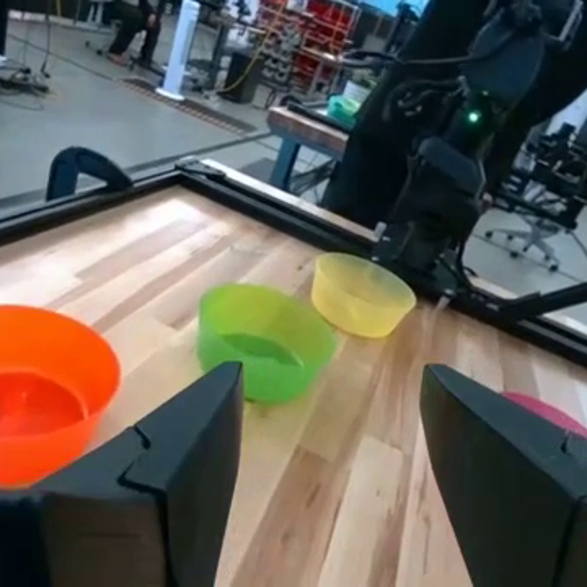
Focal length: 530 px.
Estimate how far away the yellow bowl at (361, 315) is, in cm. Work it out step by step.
Real size ≈ 10.3 cm
Opposite edges: (315, 272), (399, 319)
Size in the image = √((399 - 315)² + (319 - 272)²) = 96 px
Distance = focal length · real size / size in the image = 530 · 10.3 / 96 = 56.9 cm
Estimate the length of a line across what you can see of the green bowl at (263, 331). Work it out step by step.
Real size ≈ 11.2 cm
Opposite edges: (201, 300), (315, 376)
Size in the image = √((315 - 201)² + (376 - 300)²) = 137 px
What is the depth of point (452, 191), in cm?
67.1
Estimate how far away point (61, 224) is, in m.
0.55
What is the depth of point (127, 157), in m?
3.46
